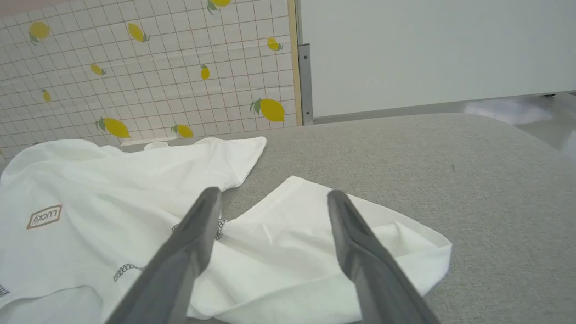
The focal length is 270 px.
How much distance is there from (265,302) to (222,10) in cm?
84.1

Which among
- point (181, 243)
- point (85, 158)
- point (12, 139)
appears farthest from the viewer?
point (12, 139)

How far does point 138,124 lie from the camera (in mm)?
970

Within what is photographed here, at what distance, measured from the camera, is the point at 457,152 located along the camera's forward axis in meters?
0.357

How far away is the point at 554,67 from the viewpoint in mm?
1095

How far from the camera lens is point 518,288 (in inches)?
7.99

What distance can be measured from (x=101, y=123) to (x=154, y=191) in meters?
0.903

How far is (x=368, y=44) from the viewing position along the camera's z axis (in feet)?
3.292

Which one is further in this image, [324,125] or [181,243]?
[324,125]

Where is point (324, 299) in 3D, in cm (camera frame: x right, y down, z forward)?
(2.4, 9.0, 17.6)

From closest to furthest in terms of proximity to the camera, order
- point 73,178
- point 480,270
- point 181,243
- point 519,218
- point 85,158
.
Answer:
point 181,243 < point 480,270 < point 519,218 < point 73,178 < point 85,158

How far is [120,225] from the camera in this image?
0.810 feet

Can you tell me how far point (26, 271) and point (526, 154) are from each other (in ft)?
1.863

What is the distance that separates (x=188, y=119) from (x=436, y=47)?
93.5 centimetres

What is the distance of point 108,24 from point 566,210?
1076 millimetres

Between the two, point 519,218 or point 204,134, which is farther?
point 204,134

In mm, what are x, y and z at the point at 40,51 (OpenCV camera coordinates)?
(-810, -364, 814)

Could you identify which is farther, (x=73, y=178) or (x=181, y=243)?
(x=73, y=178)

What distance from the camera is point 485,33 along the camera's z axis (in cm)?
101.3

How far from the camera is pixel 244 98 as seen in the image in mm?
938

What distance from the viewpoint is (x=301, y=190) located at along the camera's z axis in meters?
0.303

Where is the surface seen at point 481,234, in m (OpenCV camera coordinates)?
(0.168, 0.063, 0.245)

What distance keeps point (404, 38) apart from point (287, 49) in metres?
0.440
